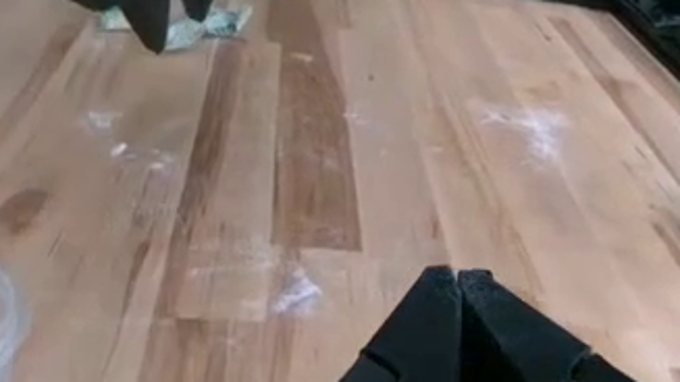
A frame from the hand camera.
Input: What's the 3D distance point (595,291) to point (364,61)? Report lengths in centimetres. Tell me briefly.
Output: distance from point (595,291) to point (364,61) is roughly 25.6 centimetres
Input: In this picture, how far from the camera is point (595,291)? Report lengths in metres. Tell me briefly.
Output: Point (595,291) sits 0.329 metres from the camera.
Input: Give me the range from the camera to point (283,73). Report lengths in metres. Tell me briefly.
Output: Looking through the camera, point (283,73) is about 0.467 metres away.
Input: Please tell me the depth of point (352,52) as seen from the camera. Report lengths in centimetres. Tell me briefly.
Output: In camera coordinates, point (352,52) has a depth of 51.7 centimetres.
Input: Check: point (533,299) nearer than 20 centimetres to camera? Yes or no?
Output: No.
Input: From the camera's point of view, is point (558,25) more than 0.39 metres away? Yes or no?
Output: Yes.
